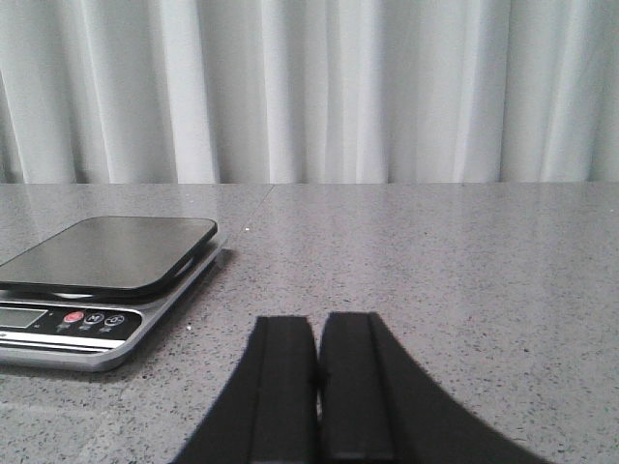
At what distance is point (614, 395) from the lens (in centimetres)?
27.3

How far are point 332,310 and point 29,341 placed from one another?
20.5 cm

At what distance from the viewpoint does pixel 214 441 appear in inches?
2.64

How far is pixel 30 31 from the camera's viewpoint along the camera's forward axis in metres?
0.715

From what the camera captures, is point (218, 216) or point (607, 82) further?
point (607, 82)

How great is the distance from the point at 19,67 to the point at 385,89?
0.550 meters

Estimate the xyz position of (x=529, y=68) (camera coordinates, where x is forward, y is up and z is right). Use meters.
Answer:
(0.653, 0.208, 0.303)

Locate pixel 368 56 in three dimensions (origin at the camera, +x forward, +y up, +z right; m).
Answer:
(0.661, 0.227, 0.087)

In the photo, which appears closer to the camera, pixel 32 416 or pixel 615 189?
pixel 32 416

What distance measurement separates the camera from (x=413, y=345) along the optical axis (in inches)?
12.69

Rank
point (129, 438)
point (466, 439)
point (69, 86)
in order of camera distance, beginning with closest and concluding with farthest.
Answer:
point (466, 439), point (129, 438), point (69, 86)

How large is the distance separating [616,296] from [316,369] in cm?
37.8

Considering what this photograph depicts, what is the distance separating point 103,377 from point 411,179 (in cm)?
54.4

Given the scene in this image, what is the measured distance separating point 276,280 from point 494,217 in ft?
0.955

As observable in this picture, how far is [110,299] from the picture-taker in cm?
34.1

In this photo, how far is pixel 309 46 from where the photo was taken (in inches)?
27.69

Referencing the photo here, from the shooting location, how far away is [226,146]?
0.775m

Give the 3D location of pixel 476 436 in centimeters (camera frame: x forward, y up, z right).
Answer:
(6.6, -3.0, 2.3)

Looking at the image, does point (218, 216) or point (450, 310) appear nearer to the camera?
point (450, 310)

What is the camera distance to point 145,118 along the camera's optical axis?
775 mm

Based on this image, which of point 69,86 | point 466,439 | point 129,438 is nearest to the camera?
point 466,439

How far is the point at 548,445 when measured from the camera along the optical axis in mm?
241

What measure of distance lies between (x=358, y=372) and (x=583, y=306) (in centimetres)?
34.5
